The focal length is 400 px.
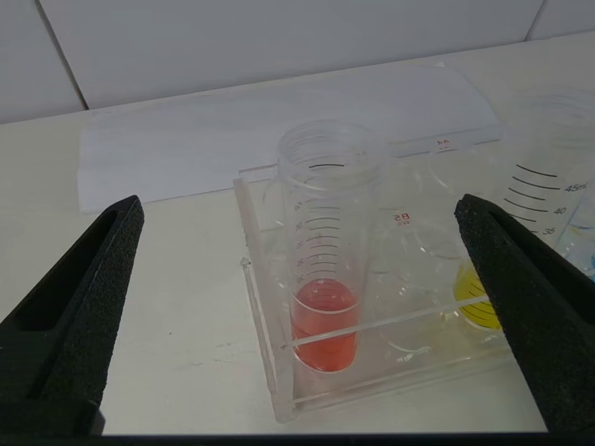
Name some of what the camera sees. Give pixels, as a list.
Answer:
- clear rack (274,383)
- red tube (325,247)

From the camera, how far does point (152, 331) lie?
0.204 meters

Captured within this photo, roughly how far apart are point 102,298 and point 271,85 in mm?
281

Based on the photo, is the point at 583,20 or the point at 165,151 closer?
the point at 165,151

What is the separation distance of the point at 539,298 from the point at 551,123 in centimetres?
6.4

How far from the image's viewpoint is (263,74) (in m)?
0.340

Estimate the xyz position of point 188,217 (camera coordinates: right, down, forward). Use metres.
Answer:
(-0.070, -0.003, 0.250)

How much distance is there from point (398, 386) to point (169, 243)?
14.8cm

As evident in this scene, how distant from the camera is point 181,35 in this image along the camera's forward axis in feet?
0.968

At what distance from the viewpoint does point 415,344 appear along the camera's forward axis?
20.2 cm

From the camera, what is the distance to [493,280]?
0.346ft

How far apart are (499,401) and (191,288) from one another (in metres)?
0.162

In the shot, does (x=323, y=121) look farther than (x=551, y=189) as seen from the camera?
Yes

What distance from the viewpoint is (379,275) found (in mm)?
224

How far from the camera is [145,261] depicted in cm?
23.0

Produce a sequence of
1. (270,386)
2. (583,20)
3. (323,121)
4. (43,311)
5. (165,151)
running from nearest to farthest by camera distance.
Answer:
(43,311) < (270,386) < (165,151) < (323,121) < (583,20)

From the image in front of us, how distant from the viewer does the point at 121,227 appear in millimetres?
101

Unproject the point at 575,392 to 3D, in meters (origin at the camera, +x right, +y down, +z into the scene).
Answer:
(0.050, 0.031, 0.076)
